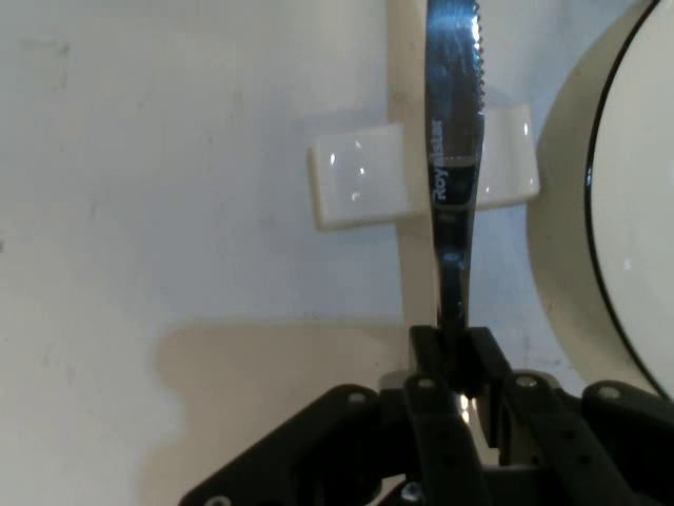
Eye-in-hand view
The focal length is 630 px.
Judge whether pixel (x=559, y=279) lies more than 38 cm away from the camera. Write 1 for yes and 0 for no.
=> 0
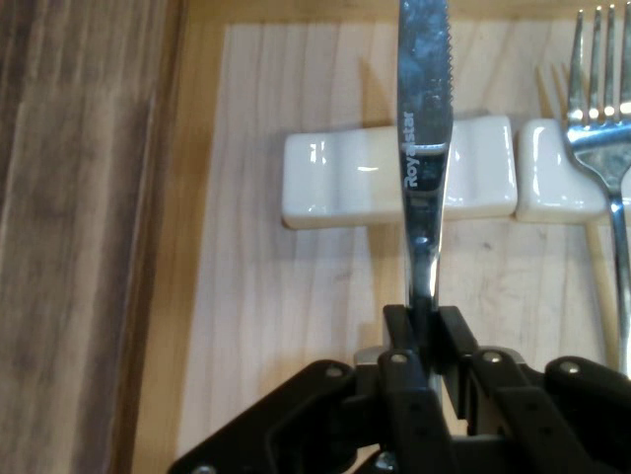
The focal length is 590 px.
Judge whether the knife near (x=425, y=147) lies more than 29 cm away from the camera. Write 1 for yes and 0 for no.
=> 0
